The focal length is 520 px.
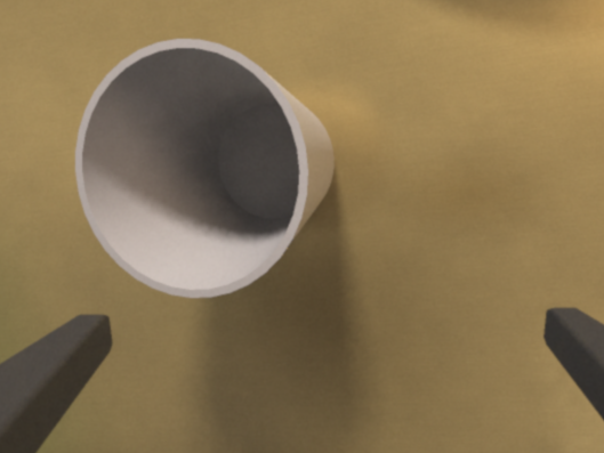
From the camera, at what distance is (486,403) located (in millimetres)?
250

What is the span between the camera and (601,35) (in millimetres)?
208

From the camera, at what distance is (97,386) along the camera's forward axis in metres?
0.322

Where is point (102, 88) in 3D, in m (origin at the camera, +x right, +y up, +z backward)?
(-0.072, 0.050, -0.190)

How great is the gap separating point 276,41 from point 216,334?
0.522 feet

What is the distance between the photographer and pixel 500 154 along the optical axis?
22.9 centimetres

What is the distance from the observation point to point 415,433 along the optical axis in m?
0.264

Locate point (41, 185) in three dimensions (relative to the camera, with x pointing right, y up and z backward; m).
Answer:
(-0.151, 0.024, -0.312)

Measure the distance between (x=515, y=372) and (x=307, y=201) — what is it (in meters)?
0.141

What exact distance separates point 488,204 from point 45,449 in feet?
1.005

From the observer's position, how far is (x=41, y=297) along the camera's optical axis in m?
0.325

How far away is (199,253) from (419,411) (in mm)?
136

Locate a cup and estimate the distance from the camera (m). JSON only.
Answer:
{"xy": [198, 167], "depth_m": 0.256}

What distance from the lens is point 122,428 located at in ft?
1.055

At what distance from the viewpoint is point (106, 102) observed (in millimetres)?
194
